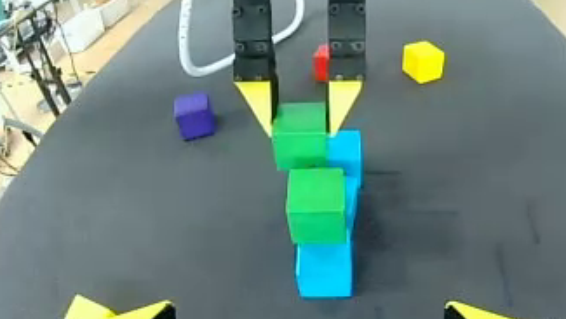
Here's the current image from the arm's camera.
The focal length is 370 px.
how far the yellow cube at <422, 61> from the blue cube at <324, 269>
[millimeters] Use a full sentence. A string stretched from the yellow cube at <422, 61> to the blue cube at <324, 269> would measure 242 millimeters.
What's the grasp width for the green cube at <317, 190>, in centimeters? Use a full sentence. To fit around the green cube at <317, 190>, the fingers should spread 3.0 centimeters.
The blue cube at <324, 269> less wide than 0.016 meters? No.
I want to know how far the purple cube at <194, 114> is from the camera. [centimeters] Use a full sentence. Relative to the camera, the purple cube at <194, 114> sits at a depth of 30.0 centimeters.
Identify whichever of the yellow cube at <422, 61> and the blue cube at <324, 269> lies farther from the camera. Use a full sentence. Of the yellow cube at <422, 61> and the blue cube at <324, 269>, the more distant from the viewpoint is the yellow cube.
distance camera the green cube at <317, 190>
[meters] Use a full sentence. From the lens, the green cube at <317, 190> is about 0.190 meters away.
